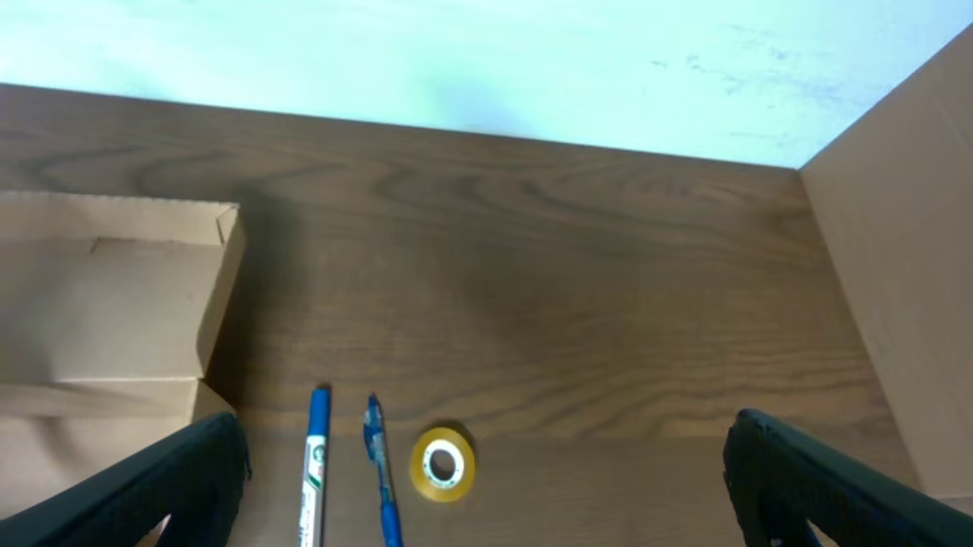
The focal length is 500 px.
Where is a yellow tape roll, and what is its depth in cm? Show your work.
Position in the image: (444, 488)
Endpoints: (411, 464), (475, 464)
Apparent size = 475 - 411 = 64 px
Actual size ≈ 5.3 cm
Depth = focal length × actual size / apparent size = 500 × 5.3 / 64 = 41.4 cm
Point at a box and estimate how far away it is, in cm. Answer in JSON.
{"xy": [119, 265], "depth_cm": 38.0}
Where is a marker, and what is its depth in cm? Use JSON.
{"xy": [320, 420], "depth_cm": 41.0}
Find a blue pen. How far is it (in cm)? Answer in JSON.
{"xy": [373, 432], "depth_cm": 41.9}
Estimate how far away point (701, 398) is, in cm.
49.1
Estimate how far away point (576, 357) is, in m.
0.49
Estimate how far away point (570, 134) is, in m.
0.60
